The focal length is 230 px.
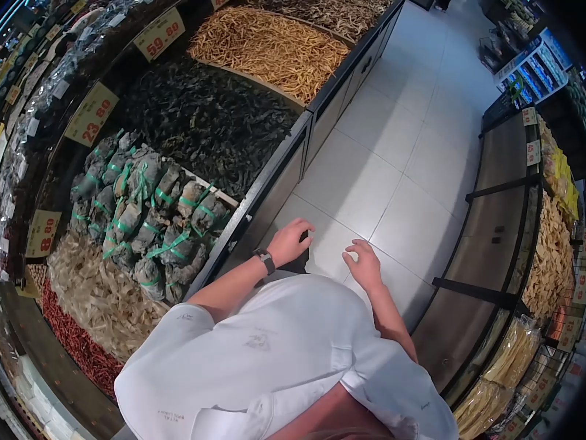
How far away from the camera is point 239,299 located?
43.5 centimetres

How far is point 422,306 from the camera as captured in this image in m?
1.432

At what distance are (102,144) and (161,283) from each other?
21.02 inches

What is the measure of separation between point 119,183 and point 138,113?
0.256 metres

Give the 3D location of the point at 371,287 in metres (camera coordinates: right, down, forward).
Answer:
(0.199, 0.166, 0.525)

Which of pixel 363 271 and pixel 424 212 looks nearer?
pixel 363 271

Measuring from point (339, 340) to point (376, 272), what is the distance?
325 millimetres

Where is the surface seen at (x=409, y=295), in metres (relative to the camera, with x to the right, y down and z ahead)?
(0.886, 0.554, 1.458)

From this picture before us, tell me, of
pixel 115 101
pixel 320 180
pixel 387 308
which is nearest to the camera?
pixel 387 308

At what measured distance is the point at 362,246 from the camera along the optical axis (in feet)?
1.936

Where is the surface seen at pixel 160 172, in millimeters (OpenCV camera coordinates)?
(-366, -135, 540)

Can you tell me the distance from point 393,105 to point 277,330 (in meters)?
2.037

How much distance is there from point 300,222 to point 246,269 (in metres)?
0.185

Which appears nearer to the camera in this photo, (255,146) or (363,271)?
(363,271)

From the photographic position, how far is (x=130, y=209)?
0.492 m

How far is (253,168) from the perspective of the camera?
66.9cm

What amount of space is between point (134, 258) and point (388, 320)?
72.8cm

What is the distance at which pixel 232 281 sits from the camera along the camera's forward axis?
44.4cm

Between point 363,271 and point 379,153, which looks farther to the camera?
point 379,153

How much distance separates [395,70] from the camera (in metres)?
1.626

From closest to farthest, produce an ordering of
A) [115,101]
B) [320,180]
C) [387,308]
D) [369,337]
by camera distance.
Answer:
[369,337]
[387,308]
[115,101]
[320,180]

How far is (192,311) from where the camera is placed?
0.323 m

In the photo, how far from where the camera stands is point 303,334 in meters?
0.250
